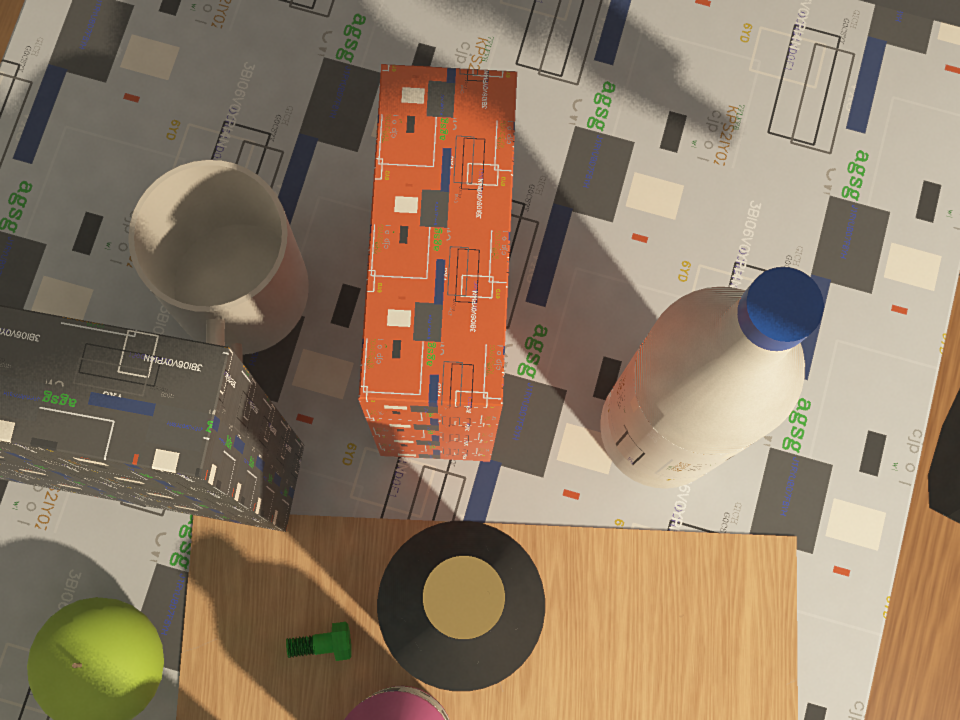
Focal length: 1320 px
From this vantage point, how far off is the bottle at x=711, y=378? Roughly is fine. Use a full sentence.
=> The bottle at x=711, y=378 is at a depth of 58 cm.
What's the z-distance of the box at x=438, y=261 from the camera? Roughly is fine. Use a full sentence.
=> The camera's distance to the box at x=438, y=261 comes out to 62 cm.
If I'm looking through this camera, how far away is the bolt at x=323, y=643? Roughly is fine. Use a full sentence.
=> The camera sees the bolt at x=323, y=643 at a depth of 76 cm.
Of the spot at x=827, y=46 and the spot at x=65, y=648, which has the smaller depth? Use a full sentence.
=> In the depth comparison of the spot at x=827, y=46 and the spot at x=65, y=648, the closer one is the spot at x=65, y=648.
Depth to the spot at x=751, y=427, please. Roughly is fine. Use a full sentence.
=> The camera sees the spot at x=751, y=427 at a depth of 60 cm.
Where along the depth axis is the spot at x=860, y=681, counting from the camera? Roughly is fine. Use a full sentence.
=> The distance between the lens and the spot at x=860, y=681 is 77 cm.
